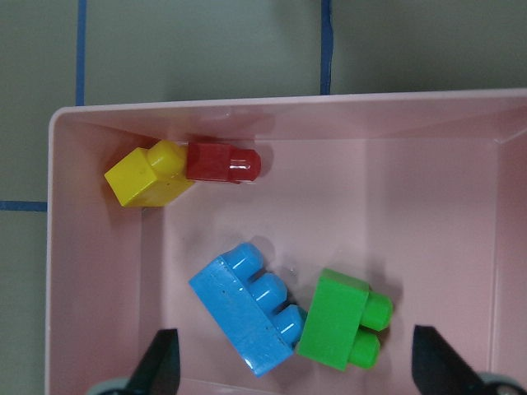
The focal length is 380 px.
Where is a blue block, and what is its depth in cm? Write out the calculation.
Position in the image: (244, 304)
Endpoints: (217, 257), (288, 357)
Size in pixels = sqrt((288 - 217)^2 + (357 - 257)^2) = 123 px
Physical size ≈ 9.5 cm
Depth = focal length * physical size / size in pixels = 380 * 9.5 / 123 = 29.3 cm
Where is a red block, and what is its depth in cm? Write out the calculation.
Position in the image: (211, 160)
Endpoints: (187, 160), (260, 165)
Size in pixels = sqrt((260 - 187)^2 + (165 - 160)^2) = 73 px
Physical size ≈ 6.1 cm
Depth = focal length * physical size / size in pixels = 380 * 6.1 / 73 = 31.8 cm
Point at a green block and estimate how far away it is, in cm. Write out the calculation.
Position in the image: (333, 339)
Endpoints: (331, 366), (360, 281)
Size in pixels = sqrt((360 - 331)^2 + (366 - 281)^2) = 90 px
Physical size ≈ 6.8 cm
Depth = focal length * physical size / size in pixels = 380 * 6.8 / 90 = 28.7 cm
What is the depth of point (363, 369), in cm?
31.6
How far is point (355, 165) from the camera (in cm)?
31.4
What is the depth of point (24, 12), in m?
0.406
